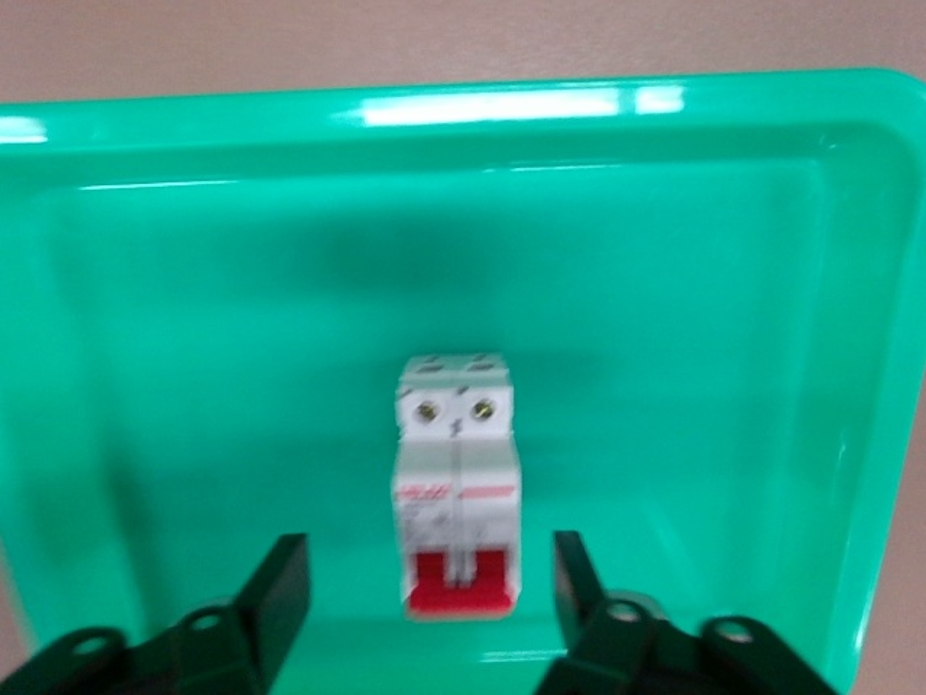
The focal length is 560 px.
The width across the circuit breaker works out to 4 cm.
The estimated length of the circuit breaker is 9 cm.
The 3D distance between the circuit breaker near [459, 487] and the green tray near [463, 103] comes to 11 cm.
